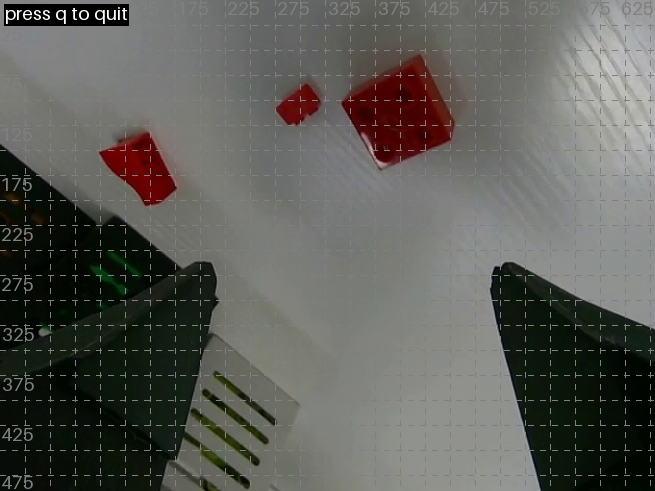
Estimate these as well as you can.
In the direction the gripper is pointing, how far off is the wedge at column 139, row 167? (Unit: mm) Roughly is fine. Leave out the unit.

80

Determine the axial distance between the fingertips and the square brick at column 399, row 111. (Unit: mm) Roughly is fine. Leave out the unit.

61

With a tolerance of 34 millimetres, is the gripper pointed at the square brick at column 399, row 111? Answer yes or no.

yes

